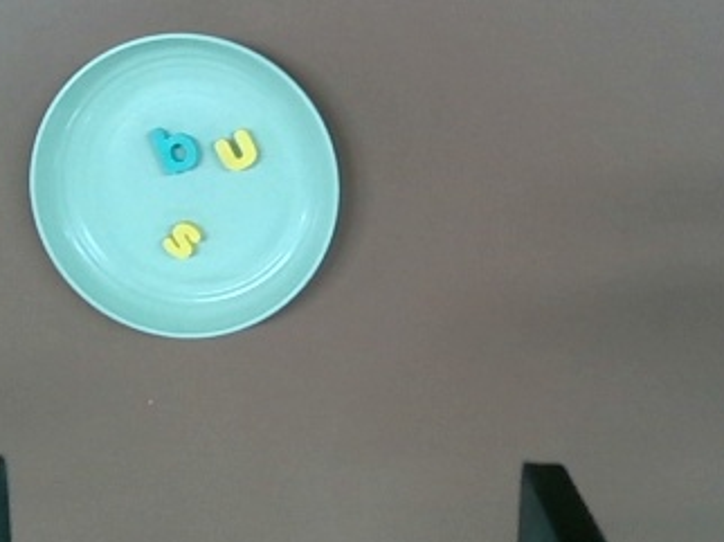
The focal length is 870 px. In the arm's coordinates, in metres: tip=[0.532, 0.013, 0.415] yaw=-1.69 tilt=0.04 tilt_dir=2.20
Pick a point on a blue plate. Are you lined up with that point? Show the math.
Blue plate: pixel (115, 185)
Where the gripper would land: (325, 169)
Gap right in the image: about -0.139 m
Gap up in the image: about -0.011 m
Image right, in the arm's axes = (cos(yaw), sin(yaw)) = (cos(-1.69), sin(-1.69)) = (-0.119, -0.993)
Image up, in the arm's axes = (-sin(yaw), cos(yaw)) = (0.993, -0.119)
Move = gap right * image right + gap up * image up = -0.139 * (-0.119, -0.993) + (-0.011) * (0.993, -0.119) = (0.006, 0.139) m
Goal = tip + move = (0.532, 0.013) + (0.006, 0.139) = (0.538, 0.152) m
Length of the move = sqrt(0.006^2 + 0.139^2) = 0.139 m
Lined up (within 0.02 m)? 0.139 >= 0.02, so no
